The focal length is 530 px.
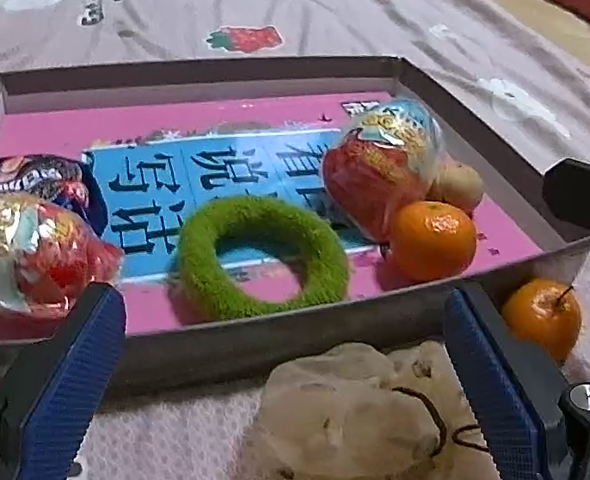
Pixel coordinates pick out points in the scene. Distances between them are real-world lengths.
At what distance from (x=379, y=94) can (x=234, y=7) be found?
21.1cm

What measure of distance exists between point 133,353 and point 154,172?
142mm

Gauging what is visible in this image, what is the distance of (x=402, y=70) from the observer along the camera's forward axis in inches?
15.45

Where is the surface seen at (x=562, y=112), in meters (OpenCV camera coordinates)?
(0.238, -0.105, 0.418)

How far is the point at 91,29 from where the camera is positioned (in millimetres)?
427

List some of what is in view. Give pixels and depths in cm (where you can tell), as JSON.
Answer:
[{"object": "fuzzy green ring", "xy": [264, 256]}, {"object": "dark drawstring", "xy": [442, 427], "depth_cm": 14.0}]

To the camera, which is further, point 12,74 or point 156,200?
point 12,74

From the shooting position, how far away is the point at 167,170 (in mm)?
291

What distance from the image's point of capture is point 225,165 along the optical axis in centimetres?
30.1

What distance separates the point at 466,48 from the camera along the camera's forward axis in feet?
1.629

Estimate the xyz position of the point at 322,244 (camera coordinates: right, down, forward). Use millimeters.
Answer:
(12, 2, 229)

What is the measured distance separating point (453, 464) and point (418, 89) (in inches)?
11.65

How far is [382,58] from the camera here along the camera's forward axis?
387 mm

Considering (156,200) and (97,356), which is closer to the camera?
(97,356)

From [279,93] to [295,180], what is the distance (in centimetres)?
10.5

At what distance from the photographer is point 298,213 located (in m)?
0.241

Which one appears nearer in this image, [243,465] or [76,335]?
[76,335]

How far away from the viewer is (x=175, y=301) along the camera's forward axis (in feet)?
0.728
